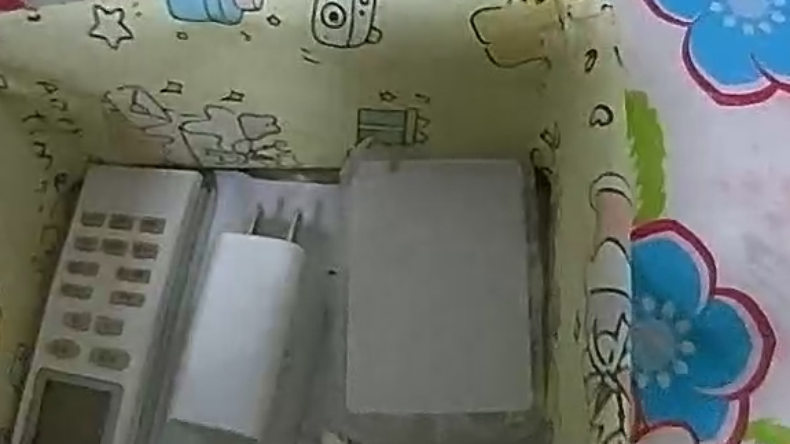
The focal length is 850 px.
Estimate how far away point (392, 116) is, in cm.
23.9
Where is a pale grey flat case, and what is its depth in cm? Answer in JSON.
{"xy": [441, 286], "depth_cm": 23.3}
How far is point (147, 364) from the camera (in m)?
0.243
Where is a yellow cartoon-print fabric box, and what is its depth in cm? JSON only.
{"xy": [247, 36], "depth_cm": 21.2}
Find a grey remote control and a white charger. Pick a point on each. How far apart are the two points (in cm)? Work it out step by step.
Grey remote control: pixel (106, 329), depth ≈ 24.5 cm
White charger: pixel (247, 329), depth ≈ 22.1 cm
Difference across the image ≈ 5.1 cm
Depth difference = 24.5 - 22.1 = 2.4 cm
Straight-line distance = √(difference across the image² + depth difference²) = √(5.1² + 2.4²) = 5.6 cm
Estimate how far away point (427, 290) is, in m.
0.233
